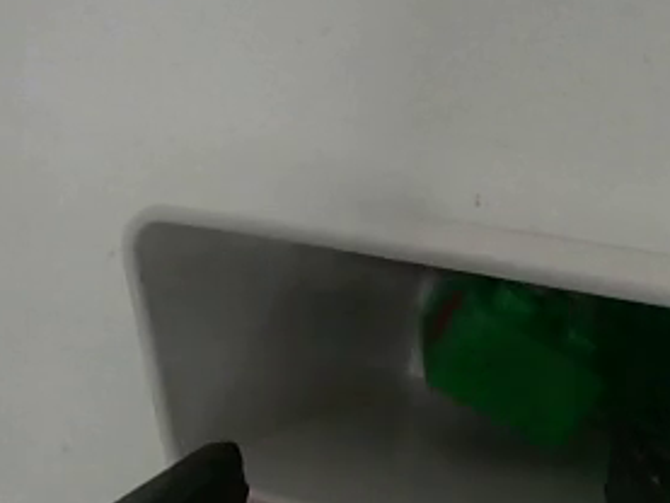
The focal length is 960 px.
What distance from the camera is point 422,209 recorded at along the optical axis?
10.64 inches

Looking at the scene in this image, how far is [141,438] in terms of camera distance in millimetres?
313

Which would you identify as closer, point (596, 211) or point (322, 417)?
point (322, 417)

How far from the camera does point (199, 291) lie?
0.552 ft

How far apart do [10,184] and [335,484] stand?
200mm

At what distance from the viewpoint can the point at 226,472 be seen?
141mm

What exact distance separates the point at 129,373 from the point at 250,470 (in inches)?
5.77

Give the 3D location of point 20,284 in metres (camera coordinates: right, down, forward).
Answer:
(-0.102, 0.012, 0.329)

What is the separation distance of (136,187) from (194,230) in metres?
0.151

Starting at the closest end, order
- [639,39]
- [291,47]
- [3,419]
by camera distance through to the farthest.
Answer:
[639,39], [291,47], [3,419]

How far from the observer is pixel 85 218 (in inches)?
12.49

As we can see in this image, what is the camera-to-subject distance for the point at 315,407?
21.6 cm

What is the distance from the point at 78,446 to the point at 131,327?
46 millimetres

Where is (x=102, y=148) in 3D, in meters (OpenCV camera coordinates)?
(-0.071, -0.031, 0.313)

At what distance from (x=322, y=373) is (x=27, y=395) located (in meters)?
0.152

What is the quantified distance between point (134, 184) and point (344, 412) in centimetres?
12.2

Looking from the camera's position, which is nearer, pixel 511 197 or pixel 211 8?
pixel 511 197

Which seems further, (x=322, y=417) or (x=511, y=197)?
(x=511, y=197)

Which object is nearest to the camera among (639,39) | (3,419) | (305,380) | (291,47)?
(305,380)

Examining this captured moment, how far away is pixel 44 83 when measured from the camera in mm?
321

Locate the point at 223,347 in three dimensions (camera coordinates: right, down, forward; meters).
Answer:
(-0.020, 0.018, 0.178)

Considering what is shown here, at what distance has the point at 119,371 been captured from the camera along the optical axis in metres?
0.315

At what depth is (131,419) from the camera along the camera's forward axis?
1.029ft
